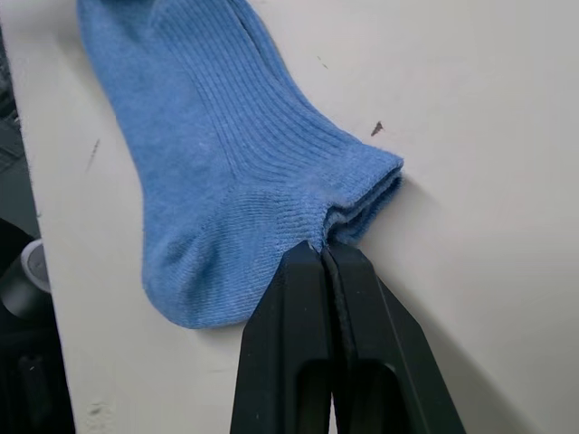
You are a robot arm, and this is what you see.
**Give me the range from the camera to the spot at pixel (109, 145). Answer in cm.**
18.7

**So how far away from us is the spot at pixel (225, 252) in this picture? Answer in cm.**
12.5

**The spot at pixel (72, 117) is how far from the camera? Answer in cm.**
20.7

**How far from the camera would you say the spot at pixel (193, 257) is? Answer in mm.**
125

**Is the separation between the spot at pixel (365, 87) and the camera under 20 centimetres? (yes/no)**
yes

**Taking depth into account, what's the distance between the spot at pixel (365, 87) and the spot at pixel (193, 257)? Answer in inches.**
3.8

